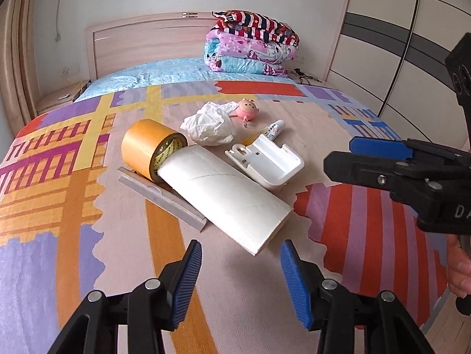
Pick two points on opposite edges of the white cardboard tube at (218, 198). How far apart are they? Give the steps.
Physical size ≈ 4.3 cm
Opposite edges: (204, 216), (240, 172)
Size in pixels = √((240 - 204)² + (216 - 172)²) = 57 px
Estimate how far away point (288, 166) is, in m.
0.19
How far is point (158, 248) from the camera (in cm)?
13.7
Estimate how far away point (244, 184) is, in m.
0.15
